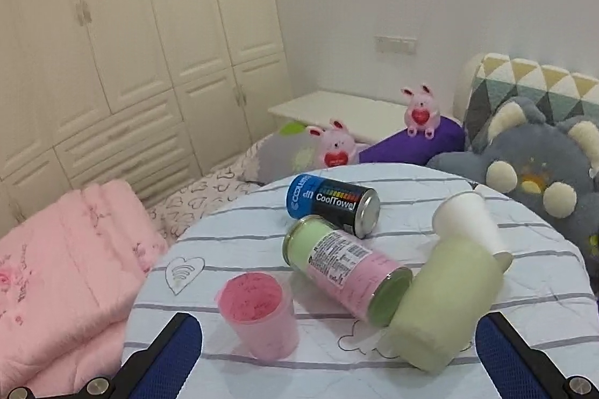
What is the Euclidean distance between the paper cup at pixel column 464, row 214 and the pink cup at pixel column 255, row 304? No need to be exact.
9 in
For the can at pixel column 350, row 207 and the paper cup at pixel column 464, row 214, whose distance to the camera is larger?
The can
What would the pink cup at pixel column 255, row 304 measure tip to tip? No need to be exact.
3 in
